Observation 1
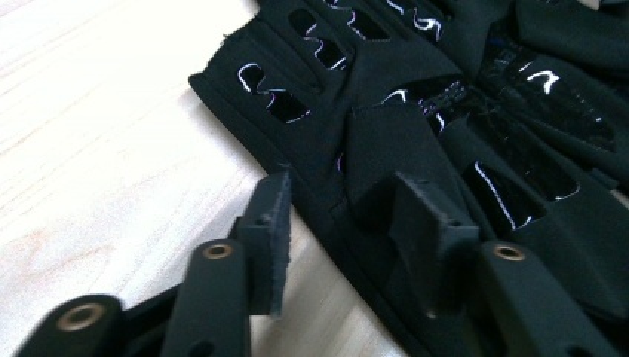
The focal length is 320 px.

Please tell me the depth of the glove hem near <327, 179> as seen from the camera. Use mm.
101 millimetres
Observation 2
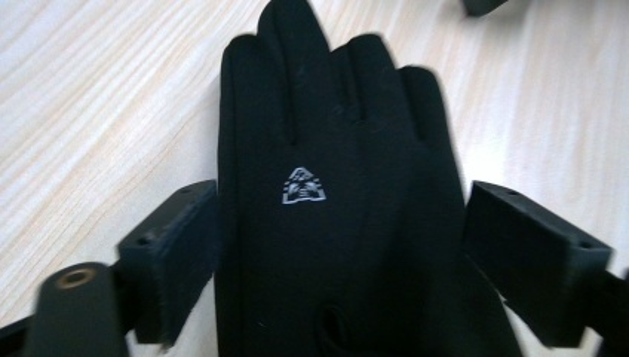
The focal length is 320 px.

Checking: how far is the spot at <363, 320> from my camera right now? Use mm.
110 millimetres
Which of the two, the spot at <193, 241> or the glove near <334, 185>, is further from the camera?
the glove near <334, 185>
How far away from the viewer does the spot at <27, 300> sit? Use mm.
123 millimetres
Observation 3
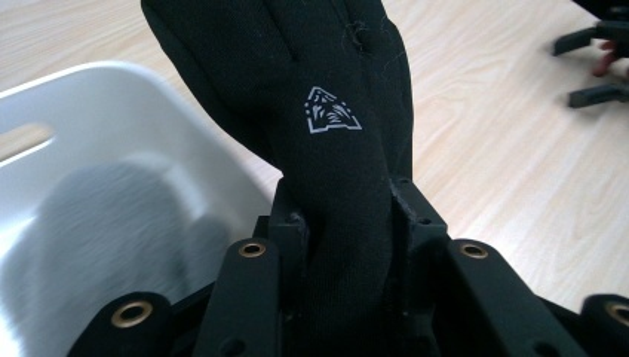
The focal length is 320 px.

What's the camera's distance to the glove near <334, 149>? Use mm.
83 millimetres
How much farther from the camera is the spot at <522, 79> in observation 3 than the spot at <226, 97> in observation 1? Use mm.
260 millimetres
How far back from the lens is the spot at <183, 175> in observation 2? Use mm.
148 millimetres
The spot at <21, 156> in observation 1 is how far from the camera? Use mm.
113 millimetres
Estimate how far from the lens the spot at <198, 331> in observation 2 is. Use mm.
109 millimetres
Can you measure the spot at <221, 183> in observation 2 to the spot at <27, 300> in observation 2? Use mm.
85 millimetres
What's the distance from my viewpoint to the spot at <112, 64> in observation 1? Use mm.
132 millimetres
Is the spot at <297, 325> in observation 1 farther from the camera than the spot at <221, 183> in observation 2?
no
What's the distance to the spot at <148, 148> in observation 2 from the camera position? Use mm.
151 millimetres
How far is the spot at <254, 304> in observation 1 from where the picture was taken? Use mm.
72 millimetres
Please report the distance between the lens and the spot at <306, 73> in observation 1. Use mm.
121 millimetres
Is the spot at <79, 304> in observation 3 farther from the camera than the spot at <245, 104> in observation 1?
yes
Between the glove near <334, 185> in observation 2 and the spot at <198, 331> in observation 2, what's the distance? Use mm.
74 millimetres
